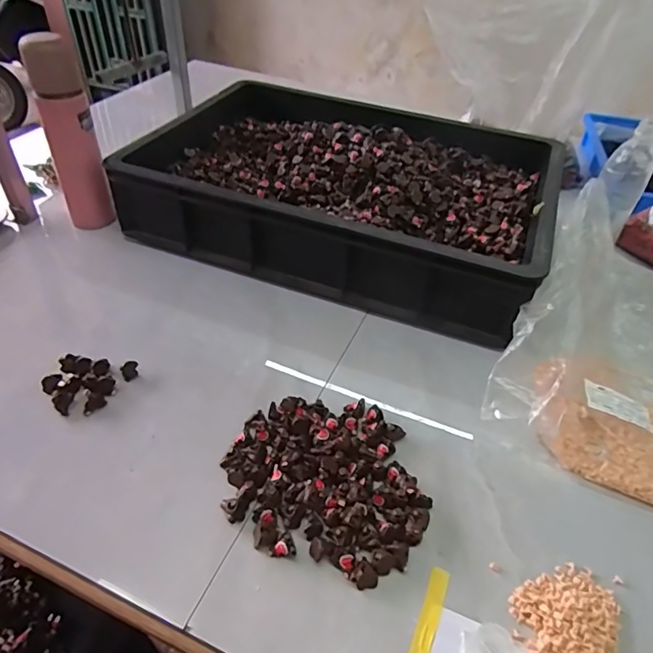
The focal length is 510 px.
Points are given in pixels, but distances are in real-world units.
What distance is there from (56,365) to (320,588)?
37.0 cm

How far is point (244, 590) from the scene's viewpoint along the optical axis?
0.418 metres

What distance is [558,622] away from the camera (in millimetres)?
396

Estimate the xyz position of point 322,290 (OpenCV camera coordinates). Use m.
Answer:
(-0.006, -0.048, 0.681)

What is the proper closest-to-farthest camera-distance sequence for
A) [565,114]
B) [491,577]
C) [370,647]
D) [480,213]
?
[370,647] < [491,577] < [480,213] < [565,114]

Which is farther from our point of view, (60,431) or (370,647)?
(60,431)

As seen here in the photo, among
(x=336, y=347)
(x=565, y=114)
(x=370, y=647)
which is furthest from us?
(x=565, y=114)

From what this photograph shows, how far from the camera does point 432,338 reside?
0.635m

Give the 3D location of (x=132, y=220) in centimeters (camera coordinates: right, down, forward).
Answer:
(-28.6, -15.6, 74.7)

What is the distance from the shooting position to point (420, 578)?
1.407 ft

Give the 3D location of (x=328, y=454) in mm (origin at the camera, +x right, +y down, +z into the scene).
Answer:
(2, 124, 490)

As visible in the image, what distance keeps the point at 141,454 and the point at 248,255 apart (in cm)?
30.2

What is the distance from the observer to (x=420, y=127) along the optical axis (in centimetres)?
87.8

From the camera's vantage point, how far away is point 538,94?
35.57 inches

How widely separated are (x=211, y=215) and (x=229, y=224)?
0.027 meters

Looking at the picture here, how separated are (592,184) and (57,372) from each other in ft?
2.253

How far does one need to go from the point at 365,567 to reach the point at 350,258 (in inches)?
14.17

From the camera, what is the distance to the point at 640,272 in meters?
0.661

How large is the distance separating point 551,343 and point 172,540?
1.404 feet

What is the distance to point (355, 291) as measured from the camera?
0.660 m

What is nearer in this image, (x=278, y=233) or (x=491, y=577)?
(x=491, y=577)

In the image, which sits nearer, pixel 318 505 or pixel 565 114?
pixel 318 505

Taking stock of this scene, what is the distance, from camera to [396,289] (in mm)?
640
